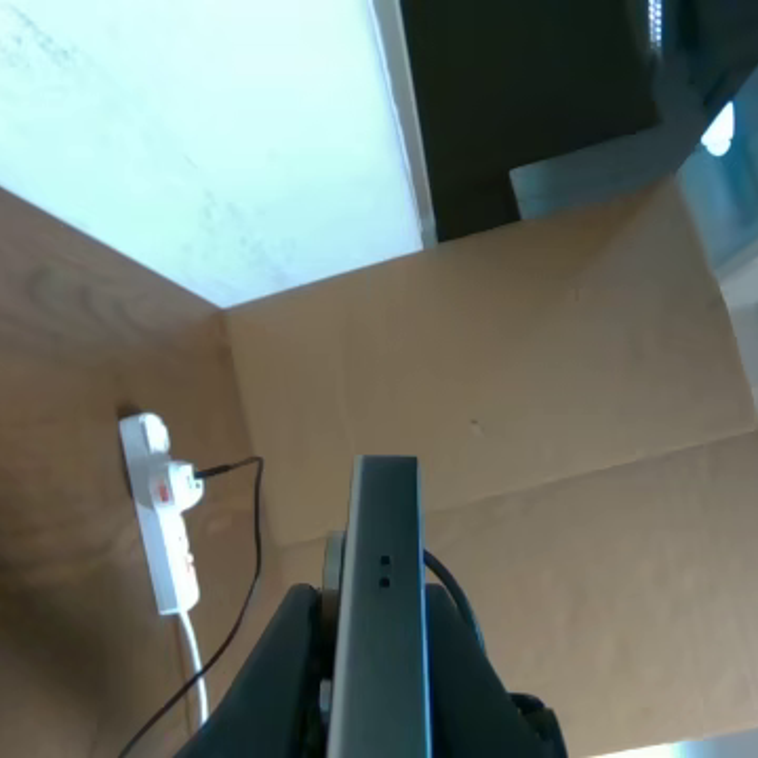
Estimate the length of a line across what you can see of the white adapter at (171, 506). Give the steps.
Actual size ≈ 20.5 cm
Opposite edges: (150, 413), (193, 604)
Apparent size = √((193 - 150)² + (604 - 413)²) = 196 px
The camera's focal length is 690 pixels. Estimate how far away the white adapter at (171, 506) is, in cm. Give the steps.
Distance = focal length × actual size / apparent size = 690 × 20.5 / 196 = 72.2 cm
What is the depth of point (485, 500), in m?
1.041
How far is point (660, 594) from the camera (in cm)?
98.4
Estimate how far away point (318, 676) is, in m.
0.080
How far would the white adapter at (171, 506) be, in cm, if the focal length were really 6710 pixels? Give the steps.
Distance = focal length × actual size / apparent size = 6710 × 20.5 / 196 = 701.8 cm
